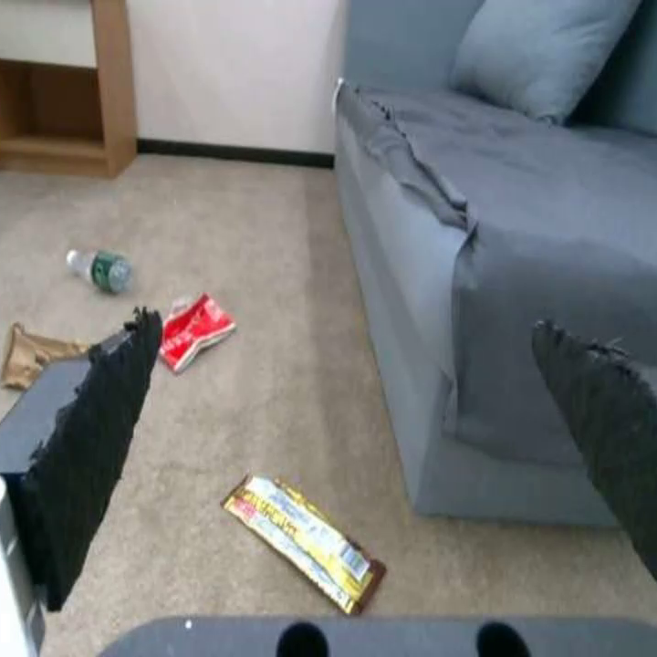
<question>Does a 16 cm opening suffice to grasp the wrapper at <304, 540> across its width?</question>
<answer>yes</answer>
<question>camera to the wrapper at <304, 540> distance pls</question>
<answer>It's about 21.7 in away.</answer>
